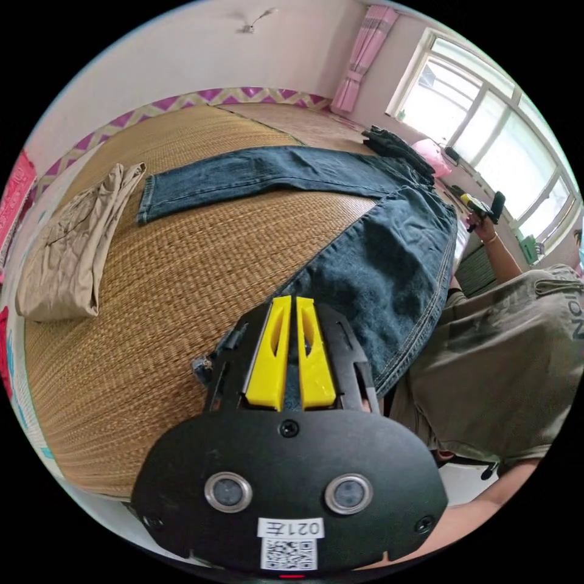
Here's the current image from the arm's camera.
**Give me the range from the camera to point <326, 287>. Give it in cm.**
That's 25.9 centimetres.

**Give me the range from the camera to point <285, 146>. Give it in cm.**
That's 47.3 centimetres.

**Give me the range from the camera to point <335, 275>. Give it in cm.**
That's 26.5 centimetres.

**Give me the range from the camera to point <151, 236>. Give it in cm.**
That's 24.7 centimetres.

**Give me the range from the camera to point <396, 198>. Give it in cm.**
That's 46.7 centimetres.

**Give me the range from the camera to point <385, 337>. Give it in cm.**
That's 24.4 centimetres.

